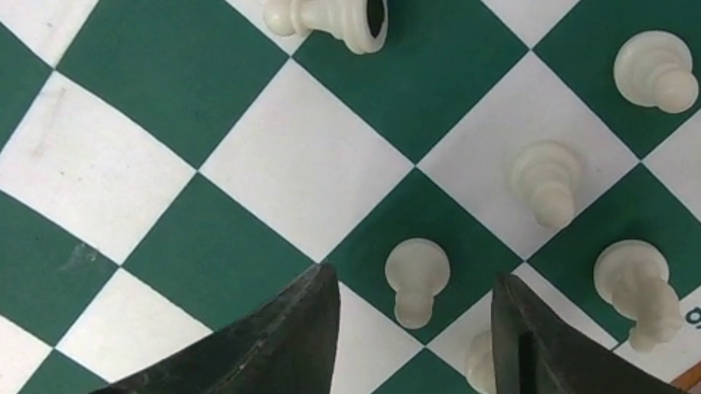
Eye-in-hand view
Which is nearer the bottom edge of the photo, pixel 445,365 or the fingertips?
pixel 445,365

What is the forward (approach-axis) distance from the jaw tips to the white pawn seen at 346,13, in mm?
24

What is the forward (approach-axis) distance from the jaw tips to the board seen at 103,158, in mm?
22

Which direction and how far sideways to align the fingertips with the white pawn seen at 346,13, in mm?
12 to the left

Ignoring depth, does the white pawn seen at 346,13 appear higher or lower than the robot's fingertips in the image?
higher

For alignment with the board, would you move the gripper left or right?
left

